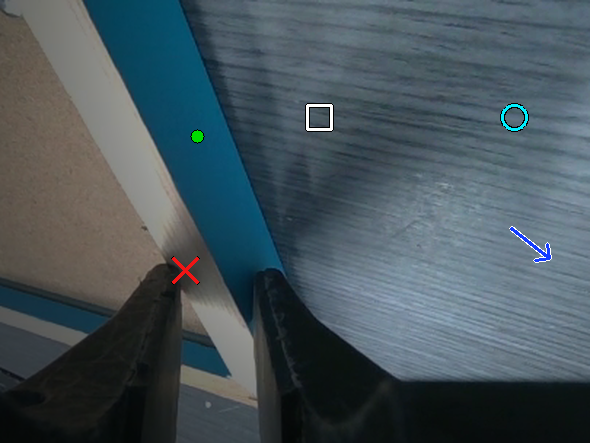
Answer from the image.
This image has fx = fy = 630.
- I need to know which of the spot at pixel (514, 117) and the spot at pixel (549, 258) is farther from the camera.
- the spot at pixel (549, 258)
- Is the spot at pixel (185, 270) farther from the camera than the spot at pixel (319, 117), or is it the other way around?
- the spot at pixel (185, 270)
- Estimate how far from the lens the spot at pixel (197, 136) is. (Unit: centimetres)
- 11.6 cm
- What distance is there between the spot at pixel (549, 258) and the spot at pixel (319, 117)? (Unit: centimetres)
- 5.0 cm
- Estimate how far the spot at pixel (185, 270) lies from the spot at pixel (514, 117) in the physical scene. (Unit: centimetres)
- 7.3 cm
